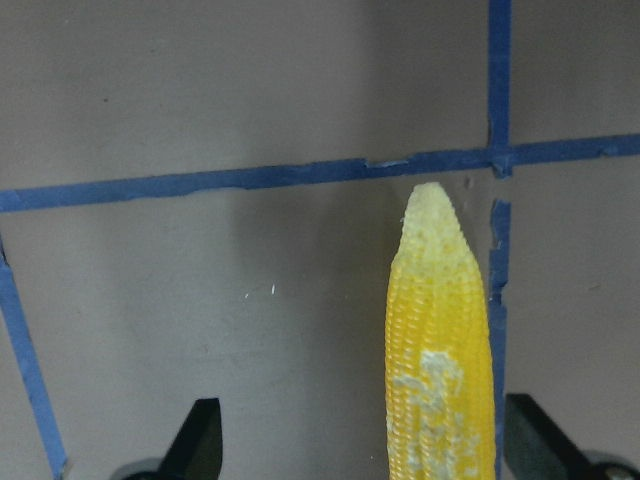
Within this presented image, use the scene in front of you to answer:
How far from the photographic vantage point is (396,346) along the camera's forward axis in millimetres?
158

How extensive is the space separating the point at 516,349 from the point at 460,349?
6.4cm

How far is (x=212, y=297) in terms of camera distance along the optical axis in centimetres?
19.0

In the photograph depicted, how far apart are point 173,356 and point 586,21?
204 mm

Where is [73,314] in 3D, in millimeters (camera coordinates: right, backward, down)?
(-101, -188, 29)

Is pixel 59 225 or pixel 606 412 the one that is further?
pixel 606 412

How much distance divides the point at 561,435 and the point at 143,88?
0.553 ft

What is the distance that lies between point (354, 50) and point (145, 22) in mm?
72

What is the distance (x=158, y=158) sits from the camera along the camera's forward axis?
0.567 feet

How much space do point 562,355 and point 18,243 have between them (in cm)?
23.0

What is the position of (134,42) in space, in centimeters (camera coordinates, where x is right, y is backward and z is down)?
(-6.4, -15.8, -6.8)

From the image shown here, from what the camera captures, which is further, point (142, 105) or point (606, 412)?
point (606, 412)

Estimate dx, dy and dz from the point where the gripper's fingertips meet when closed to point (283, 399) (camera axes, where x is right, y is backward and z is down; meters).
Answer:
(-0.030, -0.045, 0.012)

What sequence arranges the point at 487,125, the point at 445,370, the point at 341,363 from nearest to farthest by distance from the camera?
the point at 445,370
the point at 487,125
the point at 341,363

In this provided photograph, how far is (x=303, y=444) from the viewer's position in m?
0.212

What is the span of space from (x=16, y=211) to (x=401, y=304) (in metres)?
0.147

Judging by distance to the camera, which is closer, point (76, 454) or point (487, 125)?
point (487, 125)

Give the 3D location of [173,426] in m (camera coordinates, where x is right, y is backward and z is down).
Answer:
(-0.067, -0.208, 0.083)

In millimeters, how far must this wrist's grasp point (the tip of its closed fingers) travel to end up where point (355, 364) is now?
43

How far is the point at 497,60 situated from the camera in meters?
0.167

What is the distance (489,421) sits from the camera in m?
0.164

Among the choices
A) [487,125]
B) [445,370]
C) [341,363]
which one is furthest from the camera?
[341,363]

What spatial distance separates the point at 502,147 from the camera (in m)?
0.176

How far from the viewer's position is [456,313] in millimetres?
152

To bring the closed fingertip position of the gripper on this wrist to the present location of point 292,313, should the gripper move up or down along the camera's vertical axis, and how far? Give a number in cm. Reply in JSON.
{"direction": "up", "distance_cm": 2.7}

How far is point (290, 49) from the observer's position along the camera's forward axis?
0.525ft

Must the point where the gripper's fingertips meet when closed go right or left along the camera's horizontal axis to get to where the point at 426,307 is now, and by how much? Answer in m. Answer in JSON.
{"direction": "right", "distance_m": 0.022}
